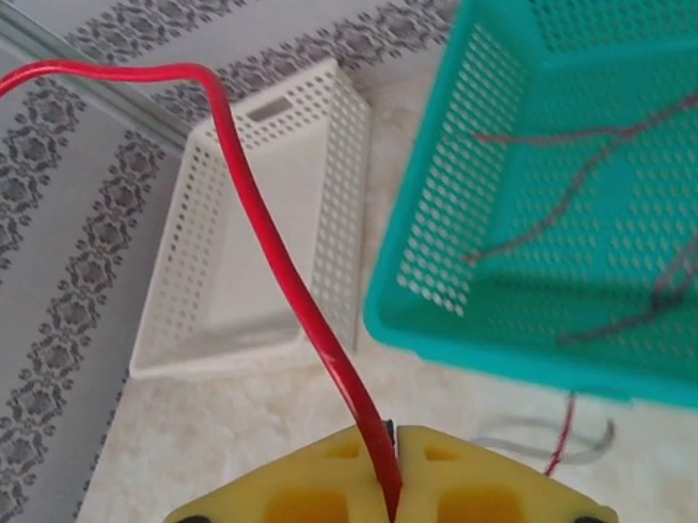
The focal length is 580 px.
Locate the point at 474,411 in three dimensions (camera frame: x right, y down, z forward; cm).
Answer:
(10.1, 12.0, 45.8)

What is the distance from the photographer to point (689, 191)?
0.408m

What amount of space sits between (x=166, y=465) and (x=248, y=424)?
0.128 metres

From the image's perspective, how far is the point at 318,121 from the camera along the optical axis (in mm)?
713

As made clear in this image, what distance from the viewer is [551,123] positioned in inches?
20.10

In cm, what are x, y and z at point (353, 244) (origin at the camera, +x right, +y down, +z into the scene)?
(0.5, -1.8, 58.8)

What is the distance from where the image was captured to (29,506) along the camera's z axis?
2.477 feet

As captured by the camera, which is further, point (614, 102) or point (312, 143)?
point (312, 143)

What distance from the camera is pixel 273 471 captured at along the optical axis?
0.252 feet

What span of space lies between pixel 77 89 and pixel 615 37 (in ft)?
2.272

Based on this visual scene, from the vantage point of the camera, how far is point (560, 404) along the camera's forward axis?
0.416m

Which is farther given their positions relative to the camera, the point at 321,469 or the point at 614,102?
the point at 614,102

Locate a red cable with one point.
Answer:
[276,246]

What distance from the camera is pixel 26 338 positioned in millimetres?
757

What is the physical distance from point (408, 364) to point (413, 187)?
0.164 metres

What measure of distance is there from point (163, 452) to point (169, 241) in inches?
9.64

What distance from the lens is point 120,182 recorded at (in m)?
0.857
